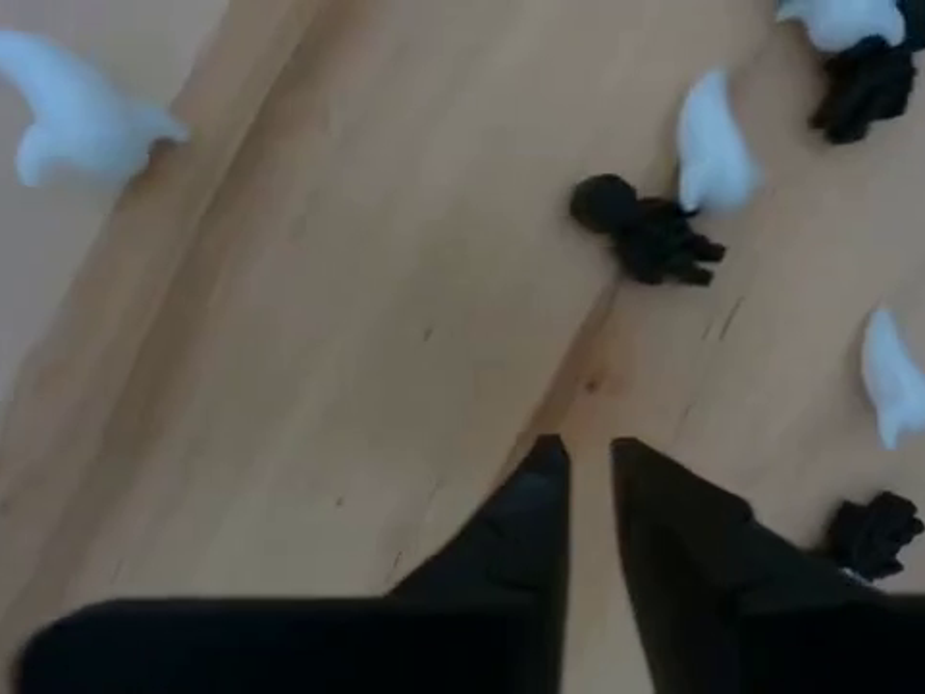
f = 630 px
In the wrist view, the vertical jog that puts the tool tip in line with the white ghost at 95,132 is 55 millimetres up.
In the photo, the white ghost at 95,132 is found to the left of the gripper.
